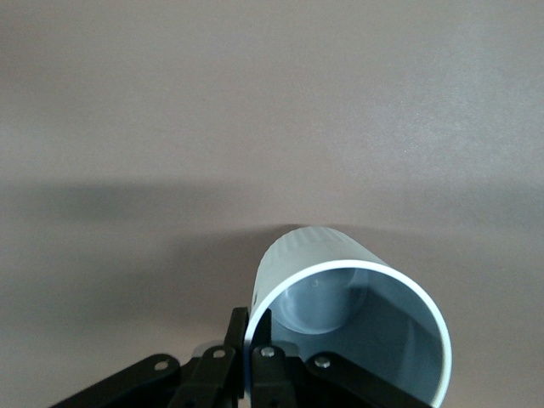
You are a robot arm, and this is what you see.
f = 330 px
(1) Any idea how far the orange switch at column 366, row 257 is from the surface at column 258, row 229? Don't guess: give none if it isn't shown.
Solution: none
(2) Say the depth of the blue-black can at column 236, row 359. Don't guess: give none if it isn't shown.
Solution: none
